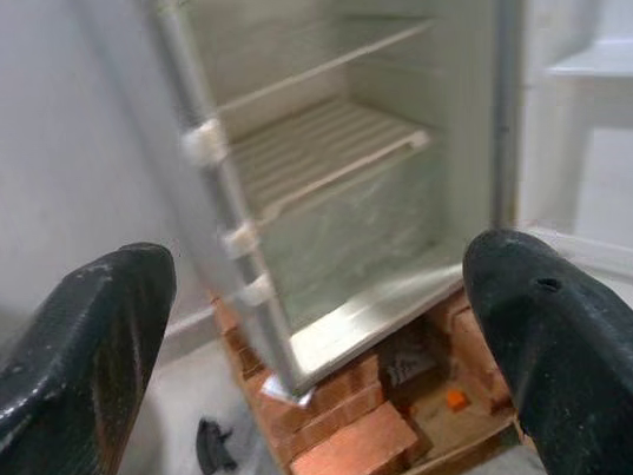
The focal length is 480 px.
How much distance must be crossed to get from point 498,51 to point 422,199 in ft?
0.956

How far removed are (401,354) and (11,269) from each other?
2.586ft

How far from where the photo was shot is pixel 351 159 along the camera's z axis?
2.363ft

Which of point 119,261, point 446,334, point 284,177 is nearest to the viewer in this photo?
point 119,261

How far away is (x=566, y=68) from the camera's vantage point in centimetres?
51.7

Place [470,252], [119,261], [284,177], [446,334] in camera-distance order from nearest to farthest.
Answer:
[119,261], [470,252], [284,177], [446,334]

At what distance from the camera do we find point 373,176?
74.2 cm

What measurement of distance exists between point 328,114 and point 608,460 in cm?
83.5

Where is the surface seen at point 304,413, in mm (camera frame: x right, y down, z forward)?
(-19, 286, 779)

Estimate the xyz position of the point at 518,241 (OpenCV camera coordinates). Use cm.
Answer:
(3.8, 0.1, 9.3)

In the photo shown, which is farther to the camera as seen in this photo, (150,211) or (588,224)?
(150,211)

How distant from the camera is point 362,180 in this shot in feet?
2.410

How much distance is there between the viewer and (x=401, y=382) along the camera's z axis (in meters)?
0.956

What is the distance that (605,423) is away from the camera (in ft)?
0.206

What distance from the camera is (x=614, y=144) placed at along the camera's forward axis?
0.584 m

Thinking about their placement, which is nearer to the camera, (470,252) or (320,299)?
(470,252)

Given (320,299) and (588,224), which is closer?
(588,224)

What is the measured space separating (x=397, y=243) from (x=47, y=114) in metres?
0.652

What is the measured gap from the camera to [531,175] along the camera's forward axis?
0.600 meters

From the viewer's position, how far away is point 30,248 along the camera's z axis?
885mm

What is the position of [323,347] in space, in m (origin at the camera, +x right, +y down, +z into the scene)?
(0.011, 0.176, 0.770)

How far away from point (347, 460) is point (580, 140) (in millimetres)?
592

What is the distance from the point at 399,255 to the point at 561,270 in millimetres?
801
